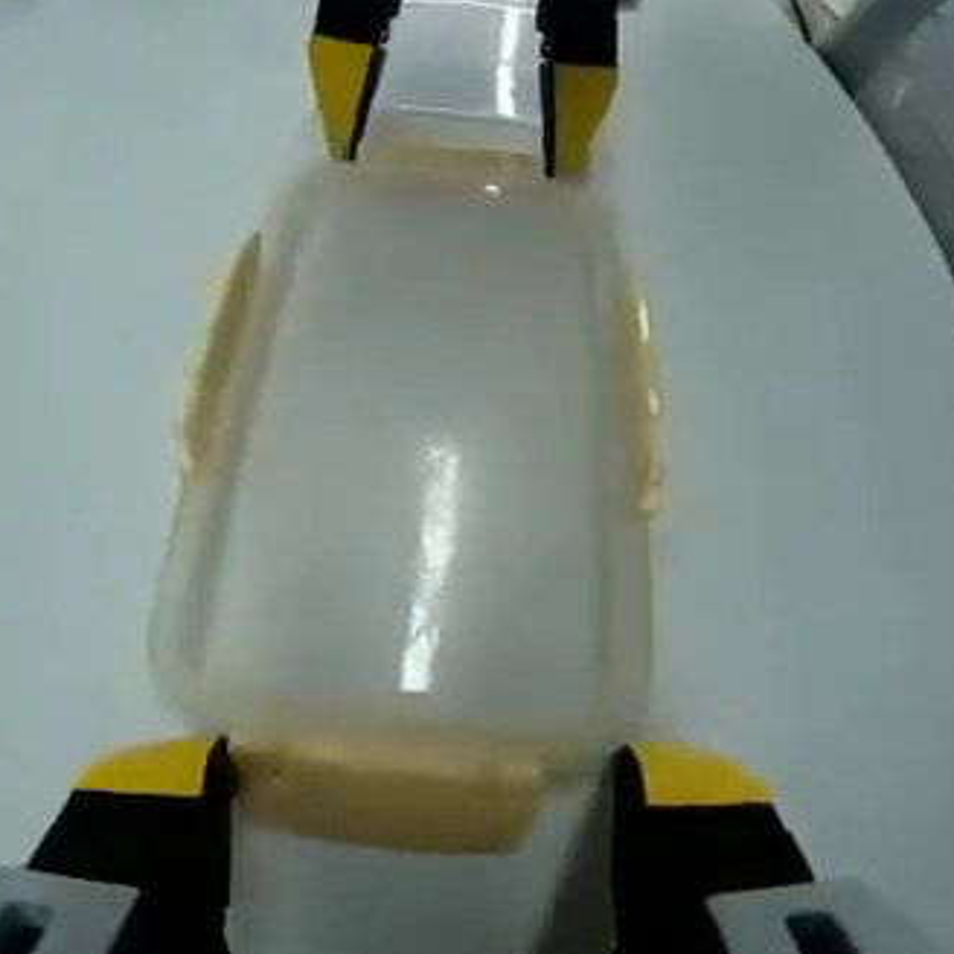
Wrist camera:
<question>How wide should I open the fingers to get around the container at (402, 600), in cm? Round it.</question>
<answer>12 cm</answer>
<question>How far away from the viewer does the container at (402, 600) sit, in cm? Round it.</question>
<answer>14 cm</answer>
